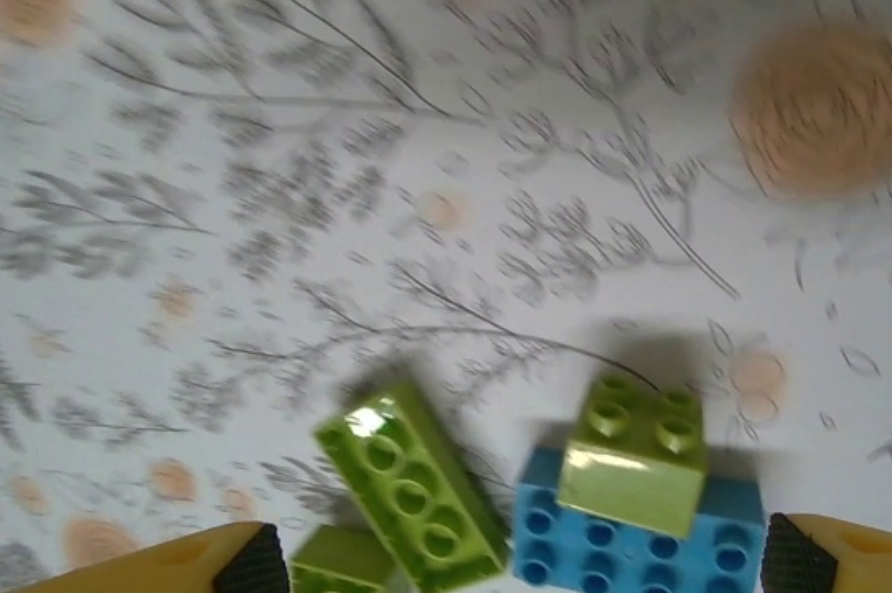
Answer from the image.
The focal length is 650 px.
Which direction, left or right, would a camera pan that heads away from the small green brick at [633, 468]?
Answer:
Left.
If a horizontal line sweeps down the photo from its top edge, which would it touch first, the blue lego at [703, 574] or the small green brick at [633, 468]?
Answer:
The small green brick.
